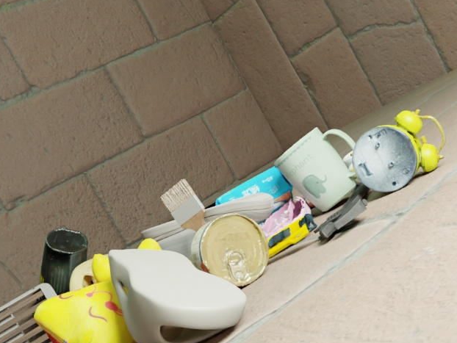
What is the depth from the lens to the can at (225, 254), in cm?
80.1
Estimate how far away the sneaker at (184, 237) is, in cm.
95.7
